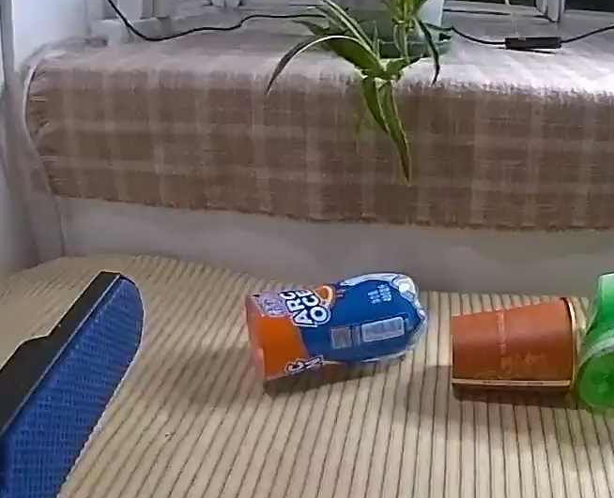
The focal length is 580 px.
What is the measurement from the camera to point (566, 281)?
1.743ft

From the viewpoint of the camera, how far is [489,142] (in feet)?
1.57

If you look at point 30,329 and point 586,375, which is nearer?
point 586,375

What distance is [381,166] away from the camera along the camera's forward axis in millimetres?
507

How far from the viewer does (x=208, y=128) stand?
518mm

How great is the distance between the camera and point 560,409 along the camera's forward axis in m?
0.38

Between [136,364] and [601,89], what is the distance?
45.6 centimetres

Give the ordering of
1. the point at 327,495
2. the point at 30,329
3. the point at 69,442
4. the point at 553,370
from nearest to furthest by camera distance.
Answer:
1. the point at 69,442
2. the point at 327,495
3. the point at 553,370
4. the point at 30,329

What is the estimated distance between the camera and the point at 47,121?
549mm

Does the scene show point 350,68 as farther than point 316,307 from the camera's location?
Yes

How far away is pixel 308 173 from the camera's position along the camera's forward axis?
522mm

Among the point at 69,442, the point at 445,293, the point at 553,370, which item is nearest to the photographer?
the point at 69,442

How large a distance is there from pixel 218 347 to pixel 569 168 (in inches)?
13.39

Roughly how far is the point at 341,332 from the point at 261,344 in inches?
2.25

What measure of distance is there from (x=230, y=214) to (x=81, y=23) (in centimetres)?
33.0

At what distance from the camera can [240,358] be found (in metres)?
0.46

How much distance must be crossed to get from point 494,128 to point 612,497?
31.7 centimetres

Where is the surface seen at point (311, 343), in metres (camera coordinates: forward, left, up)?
(0.406, -0.002, -0.067)

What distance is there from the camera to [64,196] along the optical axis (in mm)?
590

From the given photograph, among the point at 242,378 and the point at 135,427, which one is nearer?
the point at 135,427

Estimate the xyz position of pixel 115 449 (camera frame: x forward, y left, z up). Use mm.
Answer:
(363, 130, -140)

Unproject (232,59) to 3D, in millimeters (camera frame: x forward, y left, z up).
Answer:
(553, 77, 186)

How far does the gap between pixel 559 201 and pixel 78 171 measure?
1.562ft
